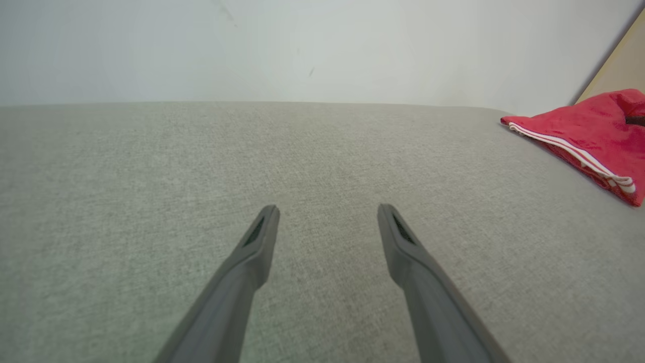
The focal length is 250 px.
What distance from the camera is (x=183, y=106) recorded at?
24.6 cm

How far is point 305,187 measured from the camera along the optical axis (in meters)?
0.162

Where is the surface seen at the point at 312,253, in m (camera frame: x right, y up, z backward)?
(-0.005, -0.039, -0.122)

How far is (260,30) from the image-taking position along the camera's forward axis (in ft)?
1.361

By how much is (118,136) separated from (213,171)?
0.087 metres

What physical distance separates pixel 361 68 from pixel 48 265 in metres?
0.552

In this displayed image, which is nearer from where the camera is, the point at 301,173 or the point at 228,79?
the point at 301,173

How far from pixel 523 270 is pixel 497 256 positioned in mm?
15

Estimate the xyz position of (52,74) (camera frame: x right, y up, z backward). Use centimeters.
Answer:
(-38.4, 14.1, -33.3)

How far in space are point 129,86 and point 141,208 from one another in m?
0.364

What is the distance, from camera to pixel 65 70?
33.6 centimetres

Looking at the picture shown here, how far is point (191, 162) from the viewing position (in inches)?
6.49

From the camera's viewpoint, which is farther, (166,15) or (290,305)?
(166,15)

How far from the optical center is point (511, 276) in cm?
13.5

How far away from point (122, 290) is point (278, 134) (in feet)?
0.504

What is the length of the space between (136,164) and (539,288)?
0.816 ft

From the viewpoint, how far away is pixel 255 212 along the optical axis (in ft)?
0.451

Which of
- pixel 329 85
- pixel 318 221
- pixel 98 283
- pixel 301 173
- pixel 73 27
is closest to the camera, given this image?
pixel 98 283

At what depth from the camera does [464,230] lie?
0.156 m

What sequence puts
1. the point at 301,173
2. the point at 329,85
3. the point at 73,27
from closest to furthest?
1. the point at 301,173
2. the point at 73,27
3. the point at 329,85

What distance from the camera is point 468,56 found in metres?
0.655

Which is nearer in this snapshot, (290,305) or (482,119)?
(290,305)

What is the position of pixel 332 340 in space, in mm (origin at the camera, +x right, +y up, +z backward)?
(4, -63, -94)
